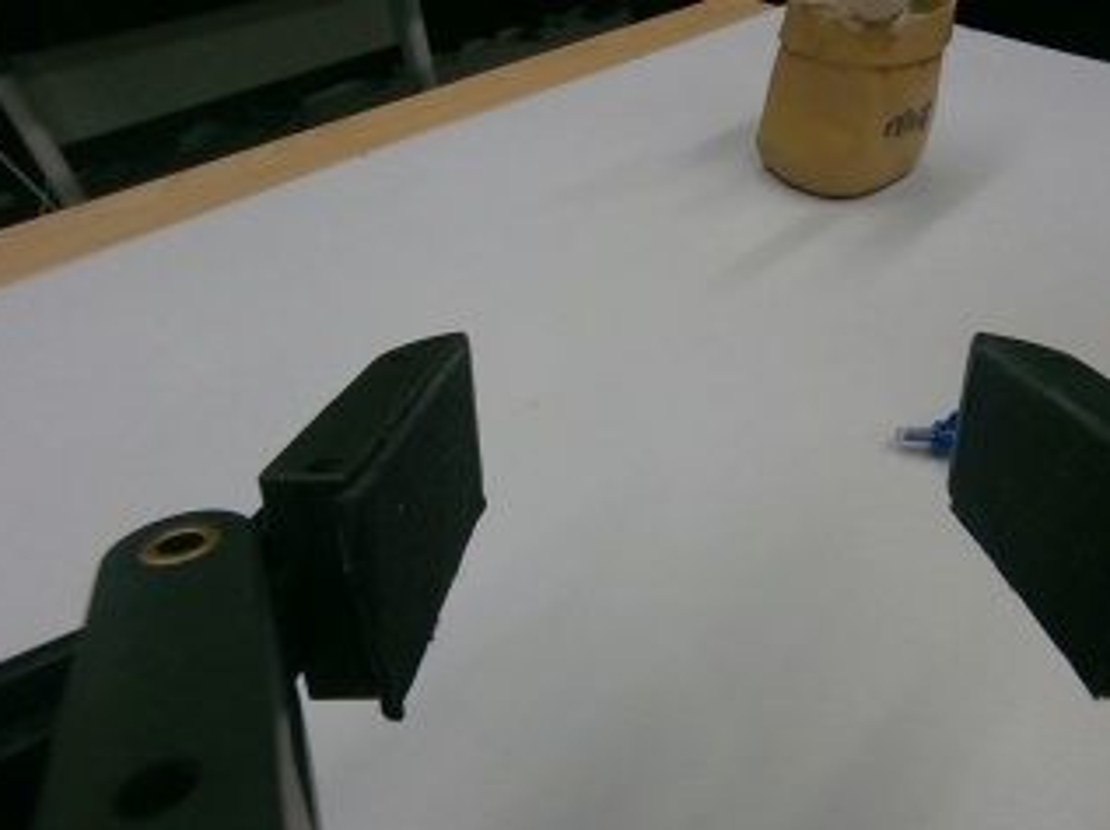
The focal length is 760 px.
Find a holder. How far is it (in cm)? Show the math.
Location: (852, 106)
Edges: (773, 74), (934, 109)
Apparent span = √((934 − 773)² + (109 − 74)²) = 165 px
Physical span ≈ 7.4 cm
Distance from the camera = focal length × physical span / apparent span = 760 × 7.4 / 165 = 34.1 cm
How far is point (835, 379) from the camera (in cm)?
26.4
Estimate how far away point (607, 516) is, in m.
0.22
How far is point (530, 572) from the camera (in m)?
0.21
